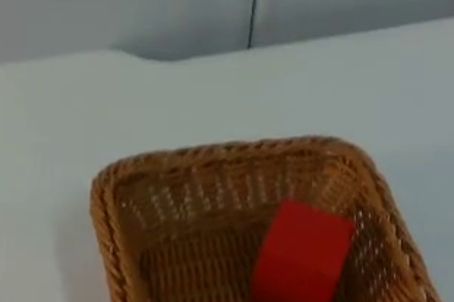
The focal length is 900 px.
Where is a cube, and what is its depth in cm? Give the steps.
Pixel: (305, 247)
Endpoints: (261, 247), (339, 275)
Size in the image = sqrt((339 - 261)**2 + (275 - 247)**2) = 83 px
Actual size ~ 4.8 cm
Depth = focal length * actual size / size in the image = 900 * 4.8 / 83 = 52.0 cm
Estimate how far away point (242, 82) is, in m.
0.74
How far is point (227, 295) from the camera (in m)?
0.57
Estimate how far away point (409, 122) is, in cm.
71.9
